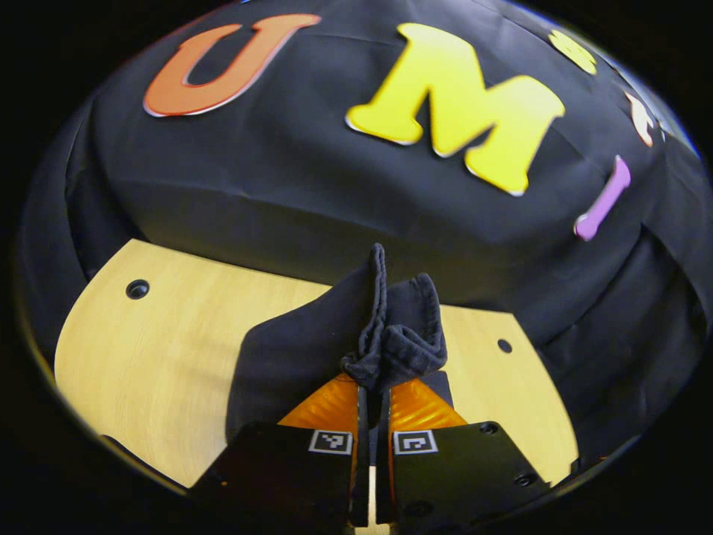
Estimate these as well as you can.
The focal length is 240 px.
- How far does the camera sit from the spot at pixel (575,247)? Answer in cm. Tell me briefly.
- Close to 42.3 centimeters.
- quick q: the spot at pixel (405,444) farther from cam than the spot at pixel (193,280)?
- no
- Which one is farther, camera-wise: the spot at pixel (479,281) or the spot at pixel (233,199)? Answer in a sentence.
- The spot at pixel (479,281) lies farther out.
